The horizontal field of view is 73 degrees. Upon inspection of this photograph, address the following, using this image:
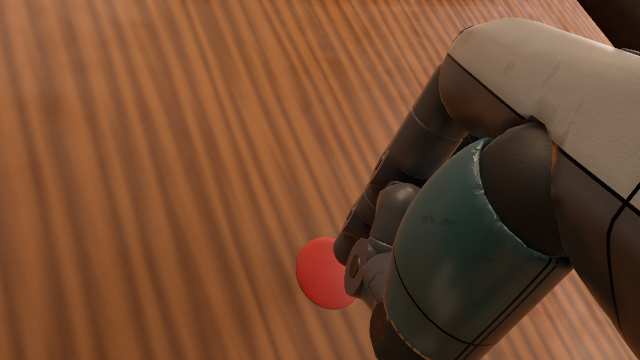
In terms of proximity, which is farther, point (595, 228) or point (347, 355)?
point (347, 355)

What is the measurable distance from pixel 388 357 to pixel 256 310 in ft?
0.341

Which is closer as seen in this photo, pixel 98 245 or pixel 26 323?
pixel 26 323

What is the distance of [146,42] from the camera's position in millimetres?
259

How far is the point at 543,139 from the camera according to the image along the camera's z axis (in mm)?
89

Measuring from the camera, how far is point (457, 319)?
10.3 centimetres

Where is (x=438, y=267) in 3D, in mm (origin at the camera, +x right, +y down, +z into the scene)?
(27, 20, 101)

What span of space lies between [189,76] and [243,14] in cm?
7.4

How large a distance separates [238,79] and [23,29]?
4.54 inches

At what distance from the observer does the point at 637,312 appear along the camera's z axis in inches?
2.71

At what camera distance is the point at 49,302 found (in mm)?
178

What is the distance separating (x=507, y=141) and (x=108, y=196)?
182 millimetres

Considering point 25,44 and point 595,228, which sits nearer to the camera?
point 595,228

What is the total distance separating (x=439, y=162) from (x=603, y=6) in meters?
2.357

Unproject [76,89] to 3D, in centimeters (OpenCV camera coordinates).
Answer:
(-12.7, -4.7, 22.7)

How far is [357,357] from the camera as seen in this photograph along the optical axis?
221mm

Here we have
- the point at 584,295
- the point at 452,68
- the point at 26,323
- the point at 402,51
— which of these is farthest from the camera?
the point at 402,51

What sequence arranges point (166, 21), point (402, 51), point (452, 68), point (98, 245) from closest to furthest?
point (452, 68) → point (98, 245) → point (166, 21) → point (402, 51)

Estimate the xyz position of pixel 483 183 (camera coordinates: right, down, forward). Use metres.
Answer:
(0.036, 0.001, 0.096)

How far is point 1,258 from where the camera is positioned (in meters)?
0.178

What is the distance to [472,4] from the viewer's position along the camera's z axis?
1.485 ft

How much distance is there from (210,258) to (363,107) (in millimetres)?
157

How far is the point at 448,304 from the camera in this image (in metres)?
0.102
